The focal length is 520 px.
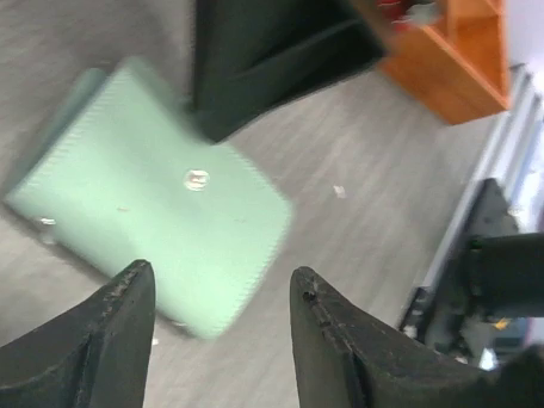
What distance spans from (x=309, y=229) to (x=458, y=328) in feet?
0.514

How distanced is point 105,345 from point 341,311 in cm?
4.6

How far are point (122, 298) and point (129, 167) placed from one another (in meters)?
0.091

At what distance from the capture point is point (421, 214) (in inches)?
15.37

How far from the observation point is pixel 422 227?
389 mm

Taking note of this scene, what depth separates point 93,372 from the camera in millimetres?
79

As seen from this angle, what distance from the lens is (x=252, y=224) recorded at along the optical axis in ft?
0.753

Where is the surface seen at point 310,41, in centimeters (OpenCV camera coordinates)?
(1.2, -5.3, 17.1)

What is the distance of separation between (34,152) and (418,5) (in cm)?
14.5

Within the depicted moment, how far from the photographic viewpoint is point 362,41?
0.175 meters

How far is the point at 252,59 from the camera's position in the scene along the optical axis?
0.179 meters

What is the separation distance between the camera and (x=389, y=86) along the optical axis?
1.279 feet

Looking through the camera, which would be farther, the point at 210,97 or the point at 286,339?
the point at 286,339

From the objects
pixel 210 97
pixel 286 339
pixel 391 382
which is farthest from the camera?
pixel 286 339

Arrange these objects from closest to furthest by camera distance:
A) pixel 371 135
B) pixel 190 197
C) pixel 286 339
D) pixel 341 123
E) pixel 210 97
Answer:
pixel 210 97 → pixel 190 197 → pixel 286 339 → pixel 341 123 → pixel 371 135

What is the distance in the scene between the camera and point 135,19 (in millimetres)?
237

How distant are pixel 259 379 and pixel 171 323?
0.205ft

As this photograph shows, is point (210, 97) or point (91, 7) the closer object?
point (210, 97)

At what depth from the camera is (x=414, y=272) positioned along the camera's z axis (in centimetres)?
37.1

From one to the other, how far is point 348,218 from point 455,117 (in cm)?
16.8

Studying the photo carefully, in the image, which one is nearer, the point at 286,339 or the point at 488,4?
the point at 286,339

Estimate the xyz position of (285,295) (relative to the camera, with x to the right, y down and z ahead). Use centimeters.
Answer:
(0.7, 4.9, 27.5)

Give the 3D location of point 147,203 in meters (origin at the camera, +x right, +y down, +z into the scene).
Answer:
(-0.048, 0.000, 0.193)
